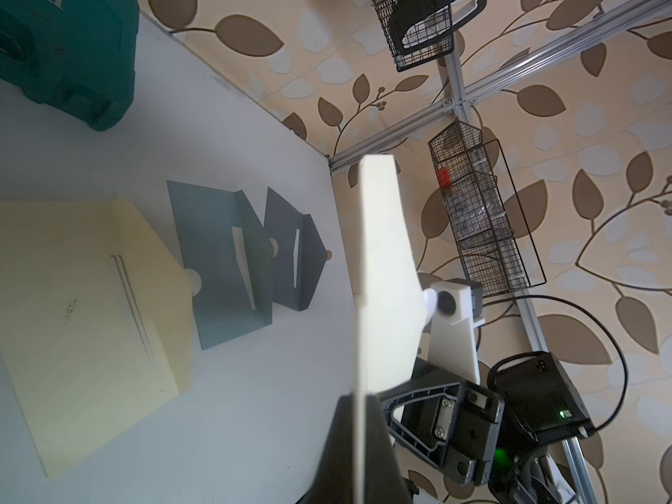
- Guess how far pixel x=206, y=235 is from the lens.
- 0.425 m
- Any idea how far pixel x=206, y=235 is from pixel x=86, y=161?
- 0.145 m
- Relative to the camera, is pixel x=618, y=439 nearer than pixel x=24, y=19? Return a boolean.
- false
- Judging from the image, how far is pixel x=236, y=471 from pixel x=496, y=430?
- 0.321 m
- How much distance separates the camera from pixel x=86, y=161?
- 0.326 m
